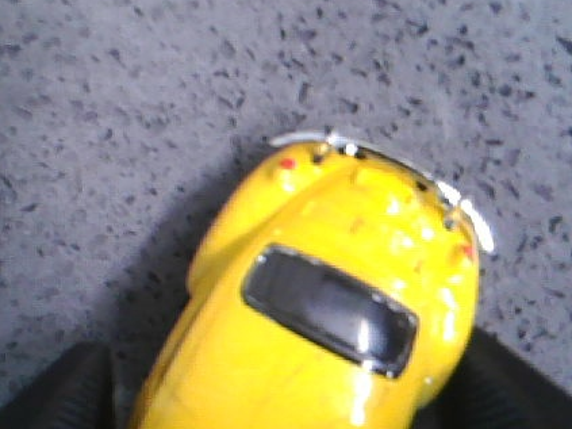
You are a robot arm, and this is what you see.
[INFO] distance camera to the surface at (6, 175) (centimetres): 14
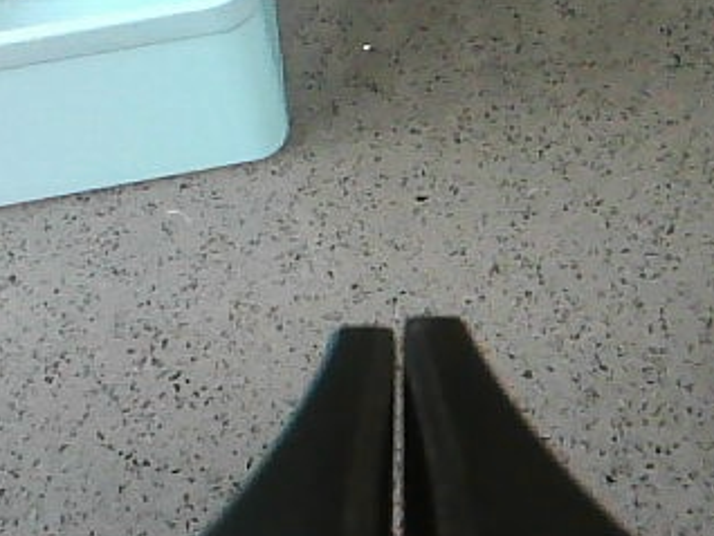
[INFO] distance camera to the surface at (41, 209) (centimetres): 41
